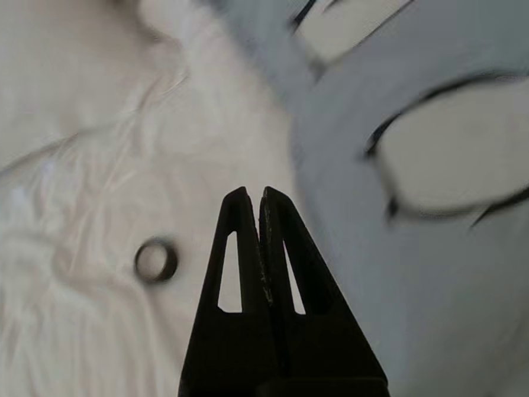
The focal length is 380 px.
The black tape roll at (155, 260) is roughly 5.8 cm across.
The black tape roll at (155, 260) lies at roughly 47.1 cm from the camera.
